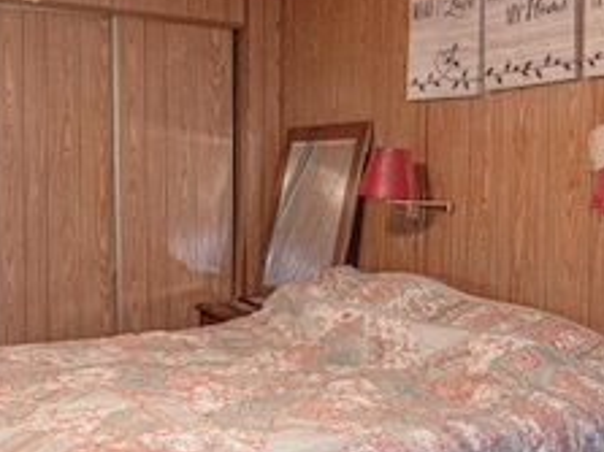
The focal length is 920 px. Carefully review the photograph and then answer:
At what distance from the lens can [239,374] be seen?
8.86 feet

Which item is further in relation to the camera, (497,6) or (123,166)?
(123,166)

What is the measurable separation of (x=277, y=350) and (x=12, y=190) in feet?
5.37

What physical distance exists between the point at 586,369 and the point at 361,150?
1.74 meters

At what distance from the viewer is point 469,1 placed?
134 inches

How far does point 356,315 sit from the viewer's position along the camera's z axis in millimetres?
3118

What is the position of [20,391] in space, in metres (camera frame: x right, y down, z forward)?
(-0.75, 0.44, 2.45)

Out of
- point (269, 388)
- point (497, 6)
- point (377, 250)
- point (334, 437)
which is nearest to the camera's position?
point (334, 437)

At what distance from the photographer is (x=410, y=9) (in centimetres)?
370

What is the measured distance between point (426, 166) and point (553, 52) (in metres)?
0.75

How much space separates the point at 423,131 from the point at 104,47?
162 cm

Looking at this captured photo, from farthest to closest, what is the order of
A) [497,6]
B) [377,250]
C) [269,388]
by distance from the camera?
1. [377,250]
2. [497,6]
3. [269,388]

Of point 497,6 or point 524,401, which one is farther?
point 497,6

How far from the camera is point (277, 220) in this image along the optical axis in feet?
14.3

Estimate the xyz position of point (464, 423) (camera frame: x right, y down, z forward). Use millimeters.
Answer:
(380, 462, 2127)

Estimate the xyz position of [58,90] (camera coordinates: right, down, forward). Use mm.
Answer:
(-1098, -608, 4200)

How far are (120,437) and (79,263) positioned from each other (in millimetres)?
2344

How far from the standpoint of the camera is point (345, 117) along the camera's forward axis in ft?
13.5

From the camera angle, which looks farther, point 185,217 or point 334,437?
point 185,217

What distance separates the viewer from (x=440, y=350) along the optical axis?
277 cm

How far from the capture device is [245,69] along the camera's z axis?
4.61 m

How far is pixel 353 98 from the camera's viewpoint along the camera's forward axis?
408cm

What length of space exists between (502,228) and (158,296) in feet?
6.13
